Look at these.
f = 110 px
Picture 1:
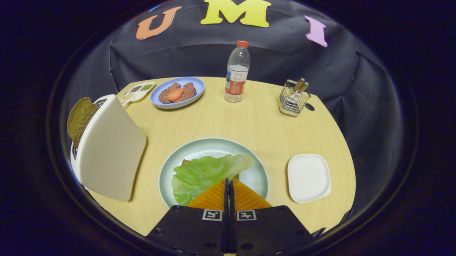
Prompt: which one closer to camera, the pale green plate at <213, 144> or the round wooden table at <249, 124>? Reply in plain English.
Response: The pale green plate.

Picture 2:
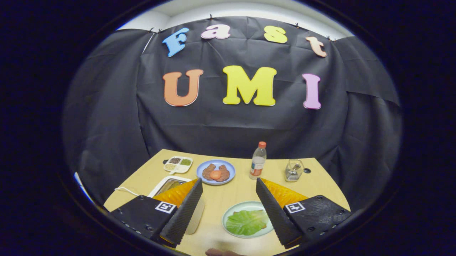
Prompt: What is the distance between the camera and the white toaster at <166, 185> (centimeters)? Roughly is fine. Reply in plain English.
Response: It's about 29 cm away.

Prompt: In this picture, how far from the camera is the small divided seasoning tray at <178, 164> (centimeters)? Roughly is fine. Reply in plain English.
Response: It's roughly 59 cm from the lens.

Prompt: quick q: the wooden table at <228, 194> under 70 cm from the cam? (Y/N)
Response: Y

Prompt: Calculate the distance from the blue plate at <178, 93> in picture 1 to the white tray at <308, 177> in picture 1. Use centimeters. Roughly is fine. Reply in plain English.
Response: Just about 48 cm.

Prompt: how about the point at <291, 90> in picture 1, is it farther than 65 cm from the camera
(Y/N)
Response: N

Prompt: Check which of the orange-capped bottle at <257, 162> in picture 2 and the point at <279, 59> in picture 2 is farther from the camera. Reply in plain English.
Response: The point at <279, 59> in picture 2 is more distant.

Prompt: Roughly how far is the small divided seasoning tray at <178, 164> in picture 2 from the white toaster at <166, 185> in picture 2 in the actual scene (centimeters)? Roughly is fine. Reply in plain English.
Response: It comes to 32 cm.

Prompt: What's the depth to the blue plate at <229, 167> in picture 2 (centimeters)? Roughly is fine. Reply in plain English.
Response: I'd say 60 cm.

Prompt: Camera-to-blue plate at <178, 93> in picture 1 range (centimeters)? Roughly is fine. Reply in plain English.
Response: That's 34 cm.

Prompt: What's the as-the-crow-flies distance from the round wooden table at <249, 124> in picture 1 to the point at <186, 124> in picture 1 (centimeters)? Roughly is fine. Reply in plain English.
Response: approx 17 cm

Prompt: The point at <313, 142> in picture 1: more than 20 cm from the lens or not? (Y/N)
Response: Y

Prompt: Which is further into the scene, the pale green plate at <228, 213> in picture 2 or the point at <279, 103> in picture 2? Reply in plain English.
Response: It's the point at <279, 103> in picture 2.

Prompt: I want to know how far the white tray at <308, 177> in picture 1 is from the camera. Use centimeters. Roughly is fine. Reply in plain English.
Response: The camera is 21 cm from the white tray at <308, 177> in picture 1.

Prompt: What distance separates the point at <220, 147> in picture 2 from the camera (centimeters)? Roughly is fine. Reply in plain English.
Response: Somewhere near 82 cm.

